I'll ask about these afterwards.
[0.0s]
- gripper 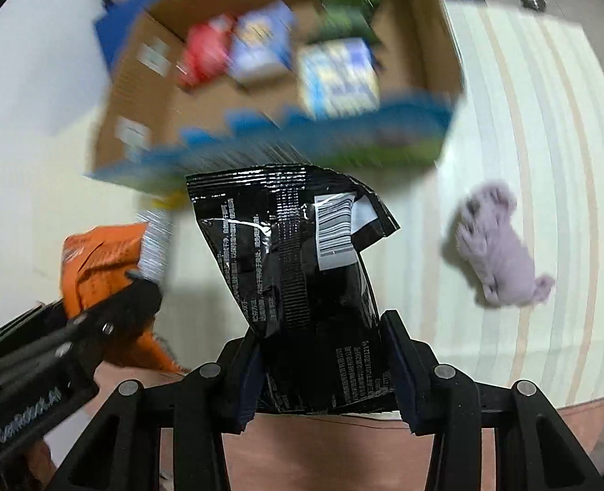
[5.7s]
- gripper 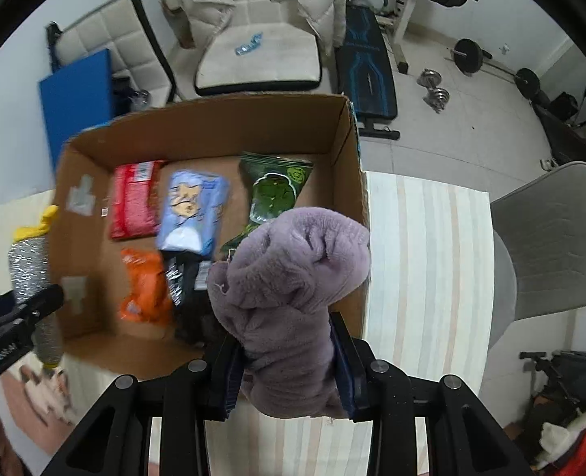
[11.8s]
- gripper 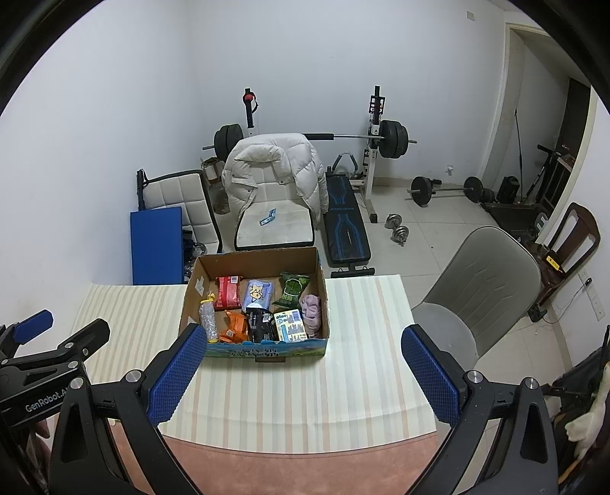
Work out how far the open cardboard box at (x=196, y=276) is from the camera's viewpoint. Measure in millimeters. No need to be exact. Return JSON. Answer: {"value_mm": 541}
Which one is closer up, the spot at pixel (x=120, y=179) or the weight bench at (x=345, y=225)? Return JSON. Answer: {"value": "spot at pixel (x=120, y=179)"}
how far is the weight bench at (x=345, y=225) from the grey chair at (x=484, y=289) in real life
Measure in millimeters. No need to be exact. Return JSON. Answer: {"value_mm": 1006}
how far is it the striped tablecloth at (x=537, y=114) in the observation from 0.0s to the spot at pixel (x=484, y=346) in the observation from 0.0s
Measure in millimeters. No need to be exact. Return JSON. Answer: {"value_mm": 191}
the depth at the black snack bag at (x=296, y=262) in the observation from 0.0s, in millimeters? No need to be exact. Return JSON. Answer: {"value_mm": 92}
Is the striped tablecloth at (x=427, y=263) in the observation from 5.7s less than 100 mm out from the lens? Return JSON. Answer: {"value": false}
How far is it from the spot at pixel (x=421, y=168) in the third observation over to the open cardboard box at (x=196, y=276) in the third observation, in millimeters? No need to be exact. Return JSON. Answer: {"value_mm": 2133}
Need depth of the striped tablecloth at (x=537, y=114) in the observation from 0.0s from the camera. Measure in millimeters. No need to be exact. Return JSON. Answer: {"value_mm": 155}
